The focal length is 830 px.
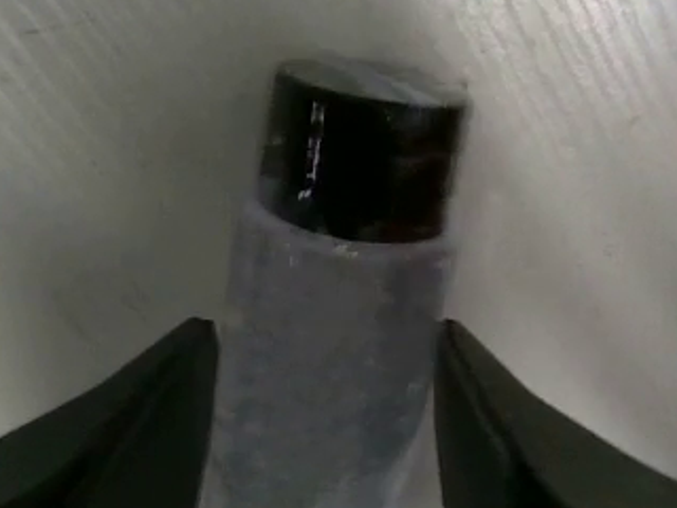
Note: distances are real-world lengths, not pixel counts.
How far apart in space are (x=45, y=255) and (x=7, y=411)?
0.114 feet

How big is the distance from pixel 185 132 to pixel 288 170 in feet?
0.097

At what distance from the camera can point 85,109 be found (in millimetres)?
138

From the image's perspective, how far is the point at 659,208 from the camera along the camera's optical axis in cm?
14.3

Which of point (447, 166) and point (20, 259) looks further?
point (20, 259)

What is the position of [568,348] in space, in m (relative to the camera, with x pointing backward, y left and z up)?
(-0.153, -0.043, -0.018)

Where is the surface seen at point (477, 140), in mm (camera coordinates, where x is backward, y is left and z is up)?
(-139, -23, 19)

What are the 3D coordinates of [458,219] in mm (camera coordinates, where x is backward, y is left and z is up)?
(-144, -21, 6)

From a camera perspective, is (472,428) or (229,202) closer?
(472,428)

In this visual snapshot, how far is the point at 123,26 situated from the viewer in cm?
13.2

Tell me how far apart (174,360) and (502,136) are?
64mm

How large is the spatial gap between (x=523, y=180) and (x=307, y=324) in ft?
0.152

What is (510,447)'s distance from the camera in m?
0.089

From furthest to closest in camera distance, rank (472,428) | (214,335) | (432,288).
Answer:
(214,335), (432,288), (472,428)

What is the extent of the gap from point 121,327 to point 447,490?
0.066 m

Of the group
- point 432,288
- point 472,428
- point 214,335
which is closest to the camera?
point 472,428

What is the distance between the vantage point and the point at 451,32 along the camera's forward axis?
0.132 metres

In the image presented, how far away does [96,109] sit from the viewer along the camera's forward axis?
13.8cm

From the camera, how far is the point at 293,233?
0.118 m

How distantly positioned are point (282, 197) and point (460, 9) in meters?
0.043

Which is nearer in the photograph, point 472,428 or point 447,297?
point 472,428

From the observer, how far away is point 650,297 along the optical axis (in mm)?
149

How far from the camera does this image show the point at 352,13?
131mm
